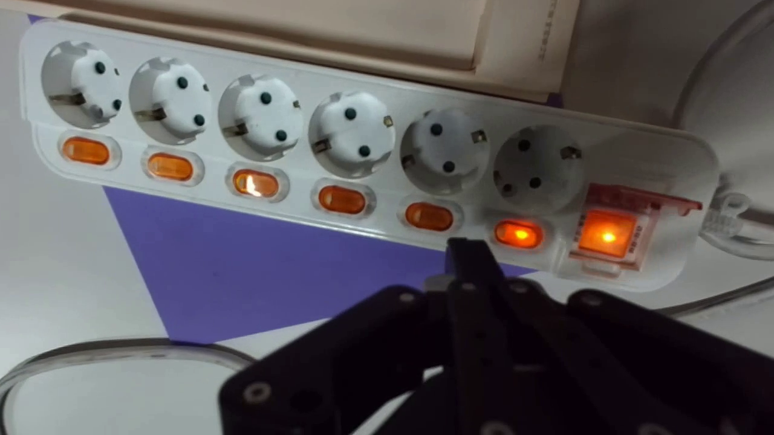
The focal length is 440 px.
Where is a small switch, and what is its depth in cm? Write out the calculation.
Pixel: (517, 234)
Endpoints: (493, 232), (543, 236)
Size in the image = sqrt((543 - 493)^2 + (236 - 232)^2) = 50 px
Real size: about 2.4 cm
Depth = focal length * real size / size in the image = 440 * 2.4 / 50 = 21.1 cm
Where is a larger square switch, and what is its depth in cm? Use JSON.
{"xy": [608, 234], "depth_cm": 20.9}
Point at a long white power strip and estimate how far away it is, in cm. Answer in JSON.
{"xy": [363, 78], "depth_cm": 19.9}
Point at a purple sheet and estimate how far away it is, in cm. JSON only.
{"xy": [254, 265], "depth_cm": 26.9}
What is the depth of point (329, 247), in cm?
26.2
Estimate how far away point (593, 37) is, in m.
0.222
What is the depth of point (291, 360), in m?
0.095
